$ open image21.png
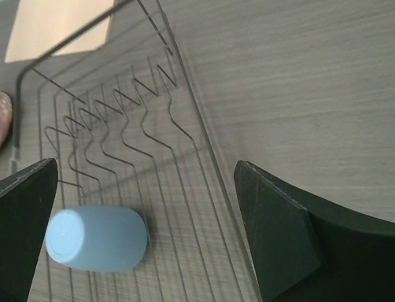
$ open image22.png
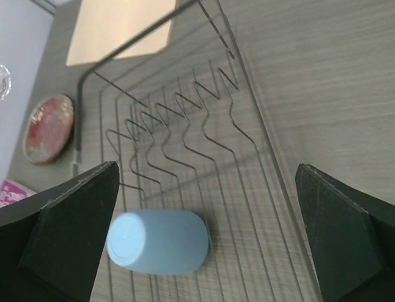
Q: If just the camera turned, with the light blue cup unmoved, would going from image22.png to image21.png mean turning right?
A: yes
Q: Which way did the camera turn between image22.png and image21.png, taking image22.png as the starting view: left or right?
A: right
